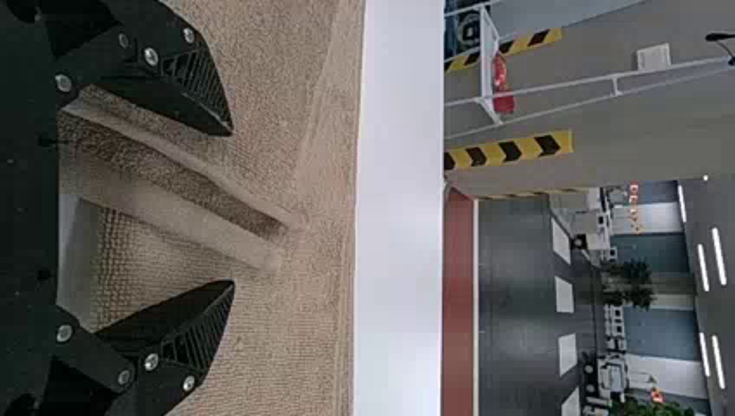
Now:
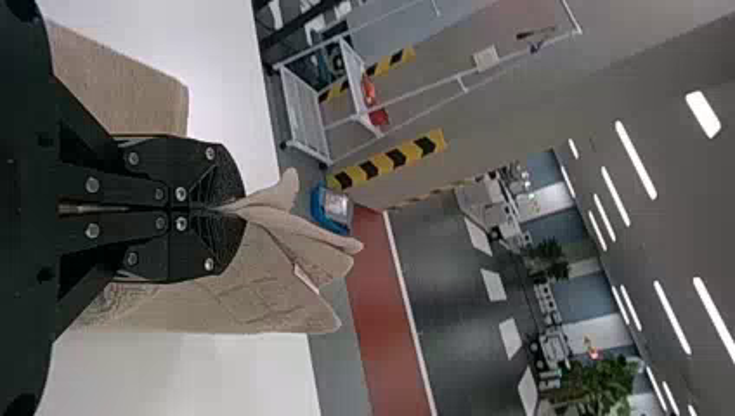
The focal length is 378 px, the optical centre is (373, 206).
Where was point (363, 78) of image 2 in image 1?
[495, 57]
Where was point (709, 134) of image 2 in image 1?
out of view
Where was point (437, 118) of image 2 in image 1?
[570, 119]
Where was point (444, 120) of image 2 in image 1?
[579, 122]
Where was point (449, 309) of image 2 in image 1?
[514, 311]
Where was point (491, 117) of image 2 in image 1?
[638, 130]
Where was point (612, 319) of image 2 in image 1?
[689, 366]
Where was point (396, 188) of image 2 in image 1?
[498, 180]
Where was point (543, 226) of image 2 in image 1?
[635, 245]
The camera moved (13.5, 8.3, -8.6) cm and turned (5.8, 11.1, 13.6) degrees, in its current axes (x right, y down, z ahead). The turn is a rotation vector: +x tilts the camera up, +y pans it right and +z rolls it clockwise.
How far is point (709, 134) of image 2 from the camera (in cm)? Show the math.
In image 1: out of view, so can't triangulate
Depth ≈ 323.5 cm
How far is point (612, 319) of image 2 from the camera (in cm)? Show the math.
In image 1: (689, 366)
Lens distortion: small
Corrected for the turn = (689, 366) rotated by (-5.8, -11.1, -13.6) degrees = (618, 323)
Parallax in x = 618 − 612 = 6 px, too small to triangulate
Depth ≈ 1136.7 cm
